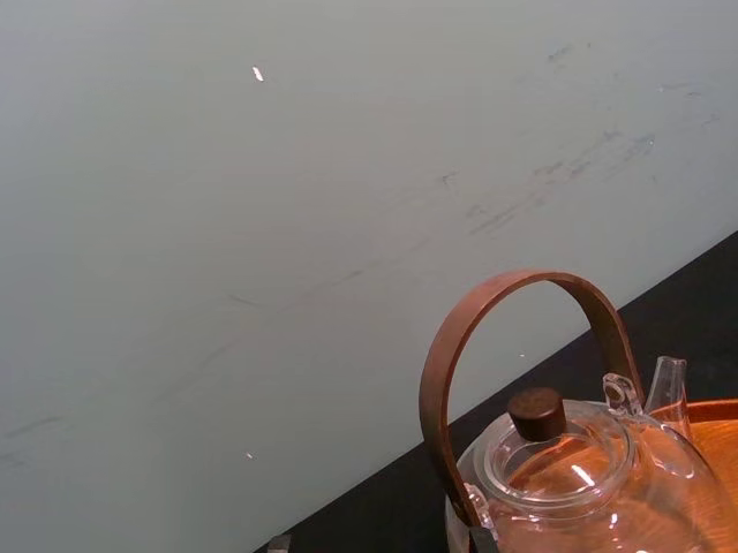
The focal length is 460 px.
Point to the teapot.
=> (577, 485)
Judging from the image, how far is point (528, 204) from point (181, 453)?
=> Approx. 40.6 centimetres
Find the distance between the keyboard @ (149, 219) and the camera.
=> Keyboard not found
